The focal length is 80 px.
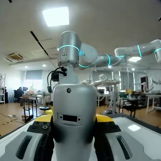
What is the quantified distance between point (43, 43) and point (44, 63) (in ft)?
5.861

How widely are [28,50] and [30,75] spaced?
241.9 cm

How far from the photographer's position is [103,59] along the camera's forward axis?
19.07 inches

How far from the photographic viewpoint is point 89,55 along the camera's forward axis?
366 mm

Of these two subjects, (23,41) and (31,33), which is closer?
(31,33)

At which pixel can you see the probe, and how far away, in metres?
[74,127], 0.070 metres

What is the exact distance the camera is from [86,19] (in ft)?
4.752

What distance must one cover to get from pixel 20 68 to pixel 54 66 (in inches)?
99.67

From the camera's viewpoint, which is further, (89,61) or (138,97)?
(138,97)

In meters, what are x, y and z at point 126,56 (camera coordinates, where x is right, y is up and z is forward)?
(0.377, 0.198, 0.526)

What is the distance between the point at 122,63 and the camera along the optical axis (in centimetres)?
54.0

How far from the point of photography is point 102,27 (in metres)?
1.706

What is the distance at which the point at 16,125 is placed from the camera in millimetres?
1137

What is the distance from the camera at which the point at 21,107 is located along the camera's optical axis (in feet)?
9.412

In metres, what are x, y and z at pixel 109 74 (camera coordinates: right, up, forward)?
(1.993, 0.383, 4.905)

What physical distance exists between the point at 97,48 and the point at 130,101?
2300mm

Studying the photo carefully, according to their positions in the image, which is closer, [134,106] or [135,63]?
[134,106]

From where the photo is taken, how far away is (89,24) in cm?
165.3
